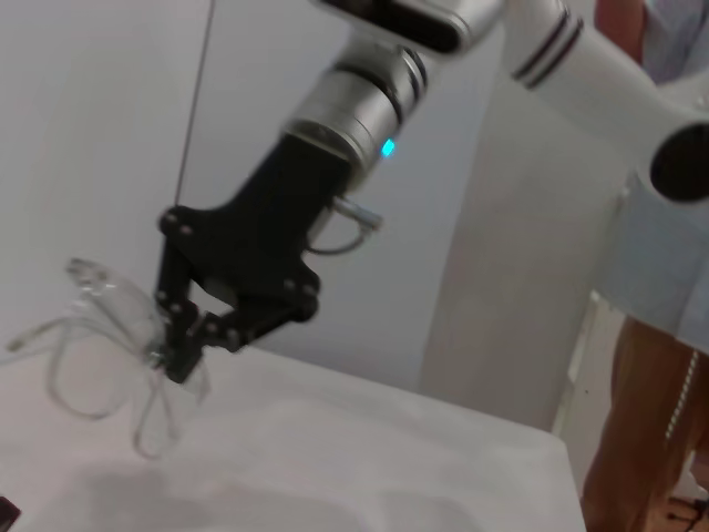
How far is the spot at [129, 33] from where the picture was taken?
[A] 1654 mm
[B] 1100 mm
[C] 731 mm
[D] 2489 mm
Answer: [C]
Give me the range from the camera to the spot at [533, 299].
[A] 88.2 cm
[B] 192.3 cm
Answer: [B]
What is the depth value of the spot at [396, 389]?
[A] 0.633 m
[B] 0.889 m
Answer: [B]
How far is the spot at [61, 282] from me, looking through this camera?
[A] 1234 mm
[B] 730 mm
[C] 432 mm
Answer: [B]
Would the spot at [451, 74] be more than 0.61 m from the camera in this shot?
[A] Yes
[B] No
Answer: [A]
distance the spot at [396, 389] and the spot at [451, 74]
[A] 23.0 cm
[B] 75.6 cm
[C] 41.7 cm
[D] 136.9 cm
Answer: [C]
